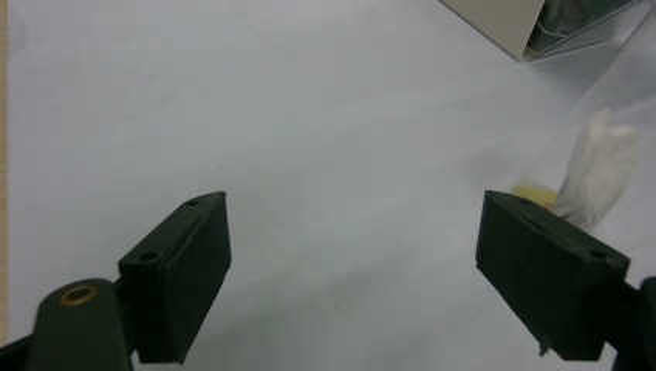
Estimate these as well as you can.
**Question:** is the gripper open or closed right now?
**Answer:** it's open, with nothing held between its fingers.

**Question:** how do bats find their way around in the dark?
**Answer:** many bats use echolocation, making high-pitched calls and listening for the echoes.

**Question:** Need depth of pixel (423, 325) from the camera. I need it in m. A rough figure will do.
**Answer:** It's roughly 0.13 metres from the lens.

**Question:** What's the depth of pixel (25, 237) in this frame? I need it in m. A rough figure will do.
**Answer:** Approximately 0.12 metres.

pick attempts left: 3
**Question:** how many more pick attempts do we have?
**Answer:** 3 attempts

**Question:** camera to the spot @ (601, 166) longer than camera to pixel (488, 240)?
**Answer:** Yes.

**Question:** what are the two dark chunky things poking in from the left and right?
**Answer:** gripper fingers

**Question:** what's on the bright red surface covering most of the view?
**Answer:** the surface is white, not red

**Question:** Find the depth of pixel (548, 172). I need it in m. A rough figure will do.
**Answer:** Somewhere near 0.18 metres.

